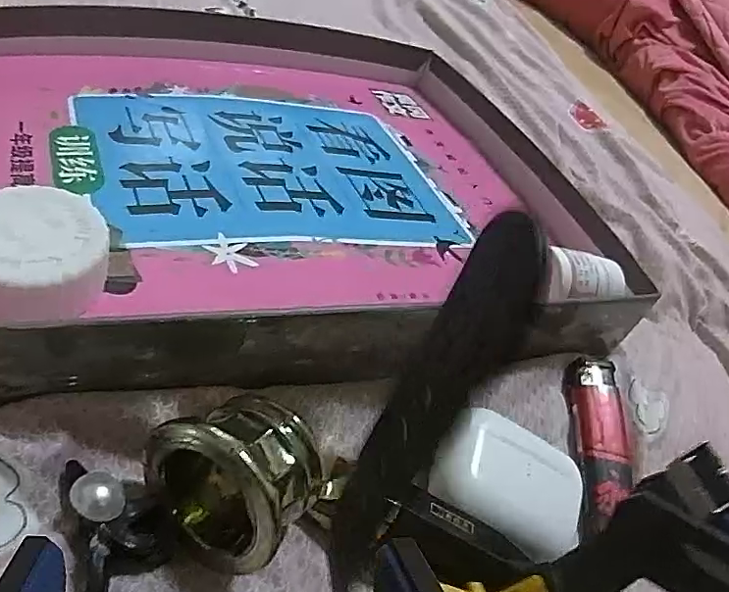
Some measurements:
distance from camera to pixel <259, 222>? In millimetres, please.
227
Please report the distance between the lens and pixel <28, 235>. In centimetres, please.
15.7
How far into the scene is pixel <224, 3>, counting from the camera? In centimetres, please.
41.8
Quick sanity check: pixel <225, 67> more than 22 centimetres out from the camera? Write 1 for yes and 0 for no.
1
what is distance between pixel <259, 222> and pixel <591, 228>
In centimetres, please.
17.2
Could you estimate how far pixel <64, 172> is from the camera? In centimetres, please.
21.0
